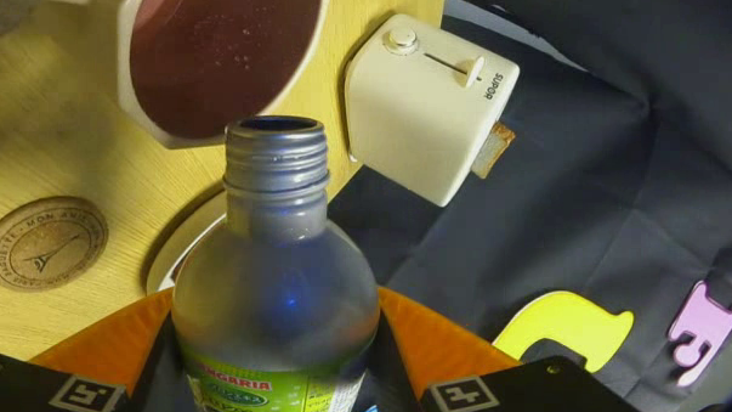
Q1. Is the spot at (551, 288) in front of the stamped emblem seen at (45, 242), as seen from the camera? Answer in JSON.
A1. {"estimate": false}

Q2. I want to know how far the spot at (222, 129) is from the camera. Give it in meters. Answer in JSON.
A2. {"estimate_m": 0.118}

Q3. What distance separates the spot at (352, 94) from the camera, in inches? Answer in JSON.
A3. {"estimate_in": 16.1}

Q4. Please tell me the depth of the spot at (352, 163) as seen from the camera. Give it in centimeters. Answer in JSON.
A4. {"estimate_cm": 63.2}

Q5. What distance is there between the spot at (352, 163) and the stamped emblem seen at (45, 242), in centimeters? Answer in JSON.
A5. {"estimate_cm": 48.8}

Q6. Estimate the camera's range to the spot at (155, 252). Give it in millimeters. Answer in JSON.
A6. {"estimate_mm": 318}

